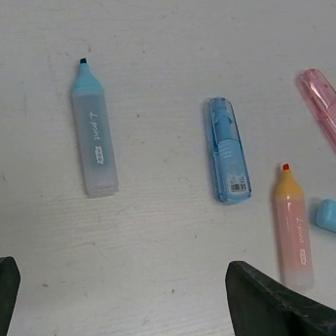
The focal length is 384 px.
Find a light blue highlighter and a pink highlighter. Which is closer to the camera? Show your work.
Light blue highlighter: at (93, 129), depth ≈ 27.5 cm
Pink highlighter: at (292, 230), depth ≈ 30.4 cm
Depths: 27.5 < 30.4
Closer to the camera: light blue highlighter
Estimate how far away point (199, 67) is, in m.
0.31
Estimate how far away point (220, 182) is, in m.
0.30
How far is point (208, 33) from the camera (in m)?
0.32
